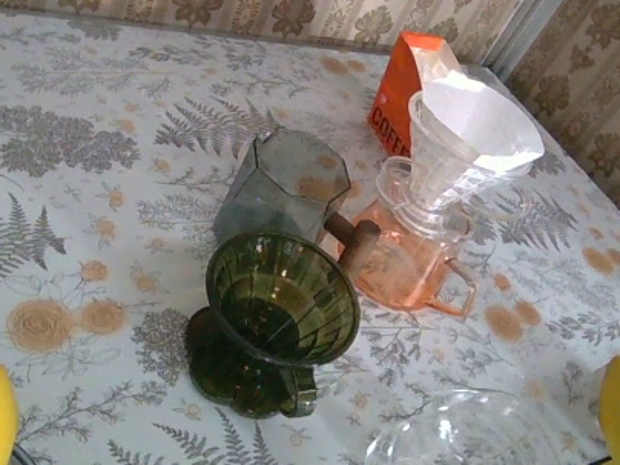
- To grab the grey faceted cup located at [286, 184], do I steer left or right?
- left
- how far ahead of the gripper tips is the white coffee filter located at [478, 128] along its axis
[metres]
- 0.372 metres
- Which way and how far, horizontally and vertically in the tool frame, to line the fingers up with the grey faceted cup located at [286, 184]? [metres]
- 0.012 metres to the left / 0.134 metres down
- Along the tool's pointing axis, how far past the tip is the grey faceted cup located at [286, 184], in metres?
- 0.327 metres
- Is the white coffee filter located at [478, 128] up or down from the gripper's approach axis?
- down
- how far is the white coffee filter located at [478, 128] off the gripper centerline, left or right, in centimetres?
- 13.9 centimetres to the right
